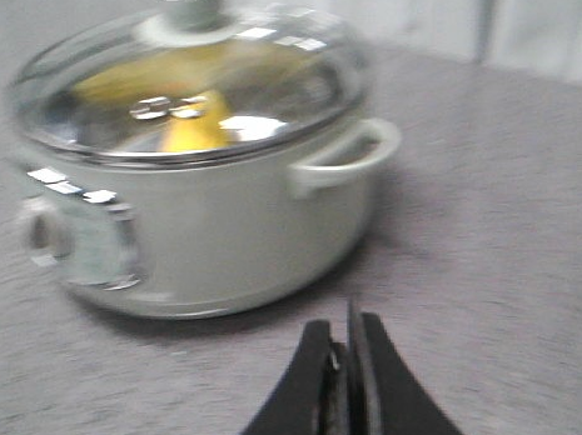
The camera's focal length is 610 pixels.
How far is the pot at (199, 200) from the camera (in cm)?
37.8
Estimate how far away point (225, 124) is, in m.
0.355
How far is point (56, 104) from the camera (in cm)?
38.2
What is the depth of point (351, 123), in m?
0.386
